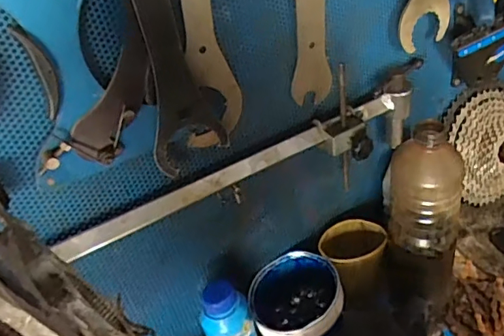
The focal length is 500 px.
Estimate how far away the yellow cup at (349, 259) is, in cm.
62.4
